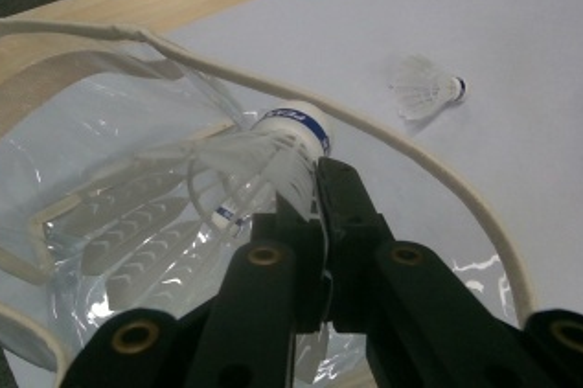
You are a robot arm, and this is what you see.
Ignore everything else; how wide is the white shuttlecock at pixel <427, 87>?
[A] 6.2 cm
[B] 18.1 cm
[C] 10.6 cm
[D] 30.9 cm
A
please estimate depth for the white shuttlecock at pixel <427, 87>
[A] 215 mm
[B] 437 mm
B
